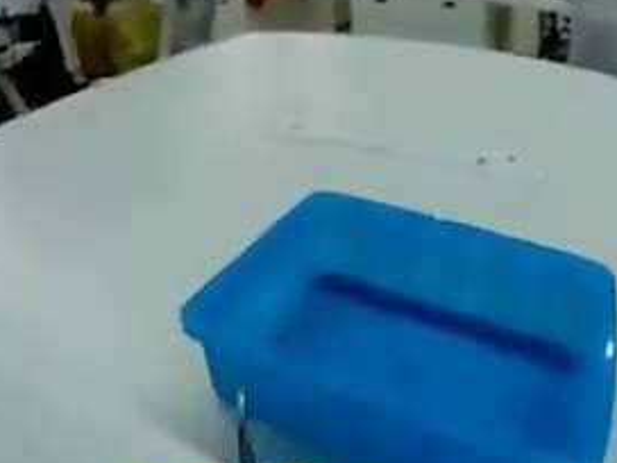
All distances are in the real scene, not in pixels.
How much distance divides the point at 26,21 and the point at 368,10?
1.83m

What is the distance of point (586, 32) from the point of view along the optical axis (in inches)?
47.97

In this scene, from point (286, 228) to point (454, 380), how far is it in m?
0.11

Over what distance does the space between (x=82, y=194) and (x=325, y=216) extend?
9.98 inches

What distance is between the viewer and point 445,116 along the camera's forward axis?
20.57 inches

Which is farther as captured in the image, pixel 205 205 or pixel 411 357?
pixel 205 205

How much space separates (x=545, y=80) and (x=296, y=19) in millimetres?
2518

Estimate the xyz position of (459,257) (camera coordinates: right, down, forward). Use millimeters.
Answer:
(76, 13, 233)

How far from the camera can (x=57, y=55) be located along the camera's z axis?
2187mm

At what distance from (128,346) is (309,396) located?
0.12m

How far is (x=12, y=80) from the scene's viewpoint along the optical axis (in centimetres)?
185.8

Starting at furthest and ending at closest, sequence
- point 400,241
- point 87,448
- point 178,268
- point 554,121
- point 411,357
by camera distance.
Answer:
1. point 554,121
2. point 178,268
3. point 400,241
4. point 411,357
5. point 87,448

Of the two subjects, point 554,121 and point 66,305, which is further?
point 554,121

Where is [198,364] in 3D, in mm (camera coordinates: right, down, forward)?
(-54, 66, 228)

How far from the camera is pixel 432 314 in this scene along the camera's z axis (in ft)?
0.81

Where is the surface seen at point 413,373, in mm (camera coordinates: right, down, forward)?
(51, 66, 216)

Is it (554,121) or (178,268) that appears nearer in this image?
(178,268)

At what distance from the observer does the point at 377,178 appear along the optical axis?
0.39 m

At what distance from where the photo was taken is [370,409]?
0.15 meters

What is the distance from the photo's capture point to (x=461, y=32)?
226.4cm

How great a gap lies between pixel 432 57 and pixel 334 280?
2.122 feet

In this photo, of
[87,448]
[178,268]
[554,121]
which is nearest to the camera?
[87,448]

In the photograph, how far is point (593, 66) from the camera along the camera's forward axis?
4.036ft
